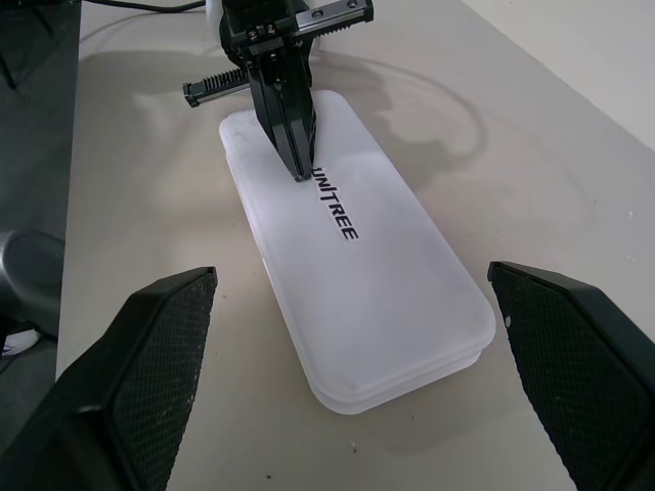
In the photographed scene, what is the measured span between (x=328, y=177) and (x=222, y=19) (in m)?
0.110

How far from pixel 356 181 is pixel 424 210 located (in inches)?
1.66

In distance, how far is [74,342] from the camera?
7.82 inches

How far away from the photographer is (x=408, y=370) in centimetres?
17.1

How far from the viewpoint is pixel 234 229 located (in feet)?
0.794

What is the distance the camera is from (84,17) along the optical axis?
399 mm

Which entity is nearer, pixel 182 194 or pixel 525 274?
pixel 525 274

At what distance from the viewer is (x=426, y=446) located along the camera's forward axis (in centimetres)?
15.9

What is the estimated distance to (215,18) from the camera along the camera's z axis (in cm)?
24.3

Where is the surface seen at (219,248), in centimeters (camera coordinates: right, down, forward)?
(-5.9, 0.2, 23.4)

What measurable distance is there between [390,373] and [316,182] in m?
0.116

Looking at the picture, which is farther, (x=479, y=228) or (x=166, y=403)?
(x=479, y=228)

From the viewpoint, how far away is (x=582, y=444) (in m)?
0.066

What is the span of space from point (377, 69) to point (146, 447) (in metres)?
0.346

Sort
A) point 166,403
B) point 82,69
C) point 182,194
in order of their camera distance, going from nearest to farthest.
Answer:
1. point 166,403
2. point 182,194
3. point 82,69

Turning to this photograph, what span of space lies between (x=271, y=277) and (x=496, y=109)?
0.230 metres

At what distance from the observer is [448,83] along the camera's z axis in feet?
1.105

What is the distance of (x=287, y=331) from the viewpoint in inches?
7.76

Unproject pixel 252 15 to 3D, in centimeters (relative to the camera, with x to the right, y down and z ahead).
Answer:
(-3.7, -12.3, 21.6)

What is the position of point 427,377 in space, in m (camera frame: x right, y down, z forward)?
(0.046, 0.058, 0.175)

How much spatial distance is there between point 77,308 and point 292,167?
138mm

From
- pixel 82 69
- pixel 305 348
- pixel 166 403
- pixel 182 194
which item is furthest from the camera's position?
pixel 82 69

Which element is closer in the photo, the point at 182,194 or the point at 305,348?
the point at 305,348
